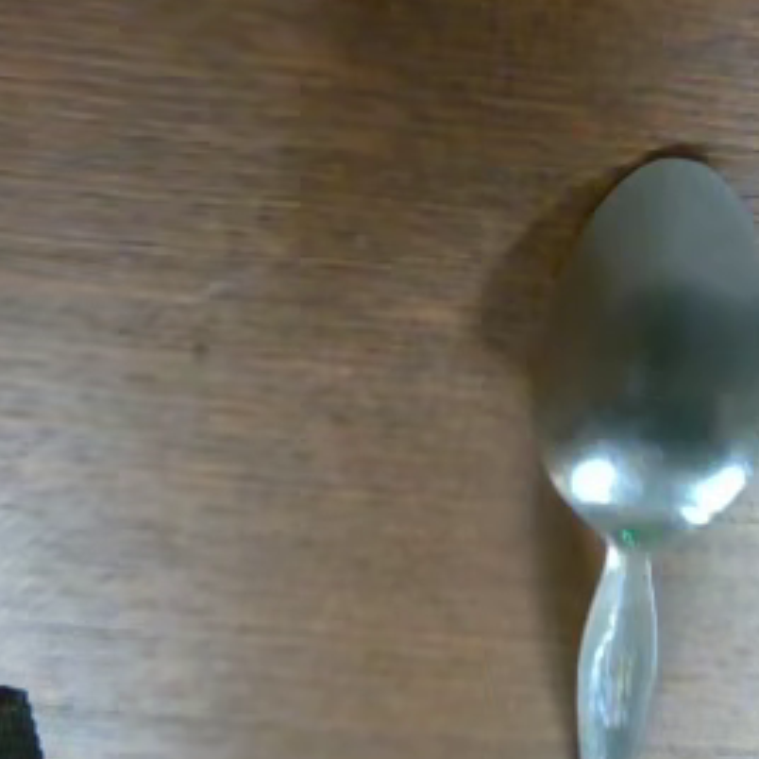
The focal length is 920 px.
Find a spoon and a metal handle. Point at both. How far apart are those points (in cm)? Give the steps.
Spoon: at (661, 338), depth ≈ 10.2 cm
Metal handle: at (615, 664), depth ≈ 15.1 cm
Gap across the image ≈ 5.0 cm
Depth gap = 15.1 − 10.2 = 4.9 cm
Total distance = √(gap across the image² + depth gap²) = √(5.0² + 4.9²) = 7.0 cm
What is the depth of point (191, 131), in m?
0.10
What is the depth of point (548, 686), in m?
0.15
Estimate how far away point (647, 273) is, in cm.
10.2
